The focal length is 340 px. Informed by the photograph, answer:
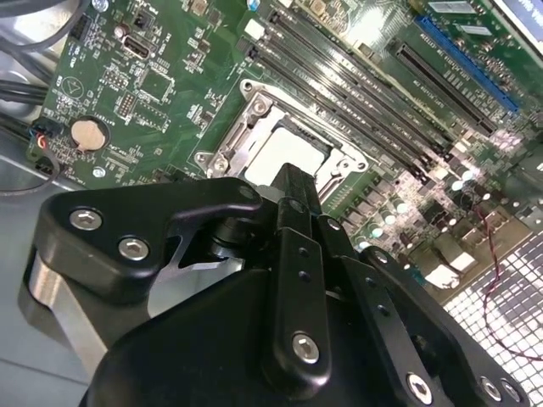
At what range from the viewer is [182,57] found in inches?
7.65

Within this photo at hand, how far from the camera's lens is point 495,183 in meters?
0.251

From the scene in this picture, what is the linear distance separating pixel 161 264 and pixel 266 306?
0.025 meters

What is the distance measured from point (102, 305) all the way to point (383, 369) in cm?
5.8

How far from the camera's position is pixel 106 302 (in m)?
0.068

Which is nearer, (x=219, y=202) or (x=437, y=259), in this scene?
(x=219, y=202)

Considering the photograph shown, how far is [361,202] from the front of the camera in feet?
0.814

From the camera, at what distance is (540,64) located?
0.137 meters

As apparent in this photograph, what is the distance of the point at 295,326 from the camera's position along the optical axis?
2.62 inches

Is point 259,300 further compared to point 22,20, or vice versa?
point 22,20

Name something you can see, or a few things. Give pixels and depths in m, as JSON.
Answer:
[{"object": "pale square", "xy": [288, 153], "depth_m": 0.220}]

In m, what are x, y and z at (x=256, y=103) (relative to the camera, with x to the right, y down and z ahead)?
(-0.008, -0.060, 0.204)

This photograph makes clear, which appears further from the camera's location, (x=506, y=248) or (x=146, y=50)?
(x=506, y=248)

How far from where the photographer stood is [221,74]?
0.656 feet

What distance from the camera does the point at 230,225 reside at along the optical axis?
10.7cm

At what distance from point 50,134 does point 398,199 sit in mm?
237

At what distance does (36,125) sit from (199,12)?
116mm

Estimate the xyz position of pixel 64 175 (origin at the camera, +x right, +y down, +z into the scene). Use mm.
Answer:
(-141, -18, 228)
